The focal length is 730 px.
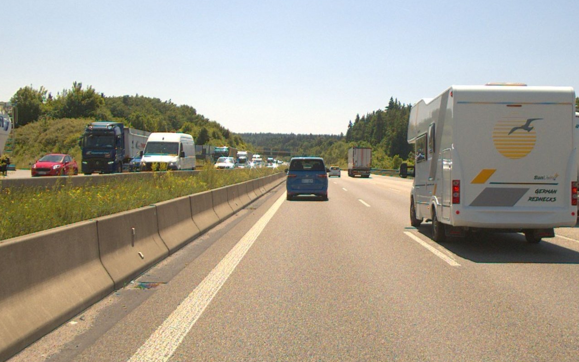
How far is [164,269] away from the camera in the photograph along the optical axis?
428 inches

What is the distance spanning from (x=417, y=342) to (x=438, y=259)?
226 inches

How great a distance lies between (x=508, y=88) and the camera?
1195 cm

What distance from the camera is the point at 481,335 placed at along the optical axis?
6.58m

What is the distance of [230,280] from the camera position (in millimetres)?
9649

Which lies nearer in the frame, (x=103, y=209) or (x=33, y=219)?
(x=33, y=219)

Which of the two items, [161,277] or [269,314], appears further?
[161,277]

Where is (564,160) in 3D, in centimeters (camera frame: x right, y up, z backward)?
(456, 32, -1193)

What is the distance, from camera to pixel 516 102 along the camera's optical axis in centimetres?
1196

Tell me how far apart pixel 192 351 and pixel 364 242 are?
28.7 ft

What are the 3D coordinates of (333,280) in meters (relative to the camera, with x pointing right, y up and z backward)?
(0.58, -1.25, -9.66)

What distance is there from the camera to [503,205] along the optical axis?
39.1 ft

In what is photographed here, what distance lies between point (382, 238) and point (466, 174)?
11.1ft

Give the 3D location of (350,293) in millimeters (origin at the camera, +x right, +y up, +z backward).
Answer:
(724, -1267, -8642)

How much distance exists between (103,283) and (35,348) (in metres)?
2.35

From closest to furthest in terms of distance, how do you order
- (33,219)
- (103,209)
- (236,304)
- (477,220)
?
(236,304)
(33,219)
(103,209)
(477,220)

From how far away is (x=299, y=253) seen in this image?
12.5 m

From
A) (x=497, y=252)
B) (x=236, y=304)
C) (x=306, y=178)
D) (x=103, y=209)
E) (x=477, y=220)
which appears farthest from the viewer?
(x=306, y=178)

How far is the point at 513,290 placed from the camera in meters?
9.02

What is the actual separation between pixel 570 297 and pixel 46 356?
588 centimetres

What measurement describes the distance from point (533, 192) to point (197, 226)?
23.6 ft

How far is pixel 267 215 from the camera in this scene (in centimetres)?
2169

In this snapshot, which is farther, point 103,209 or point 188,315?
point 103,209
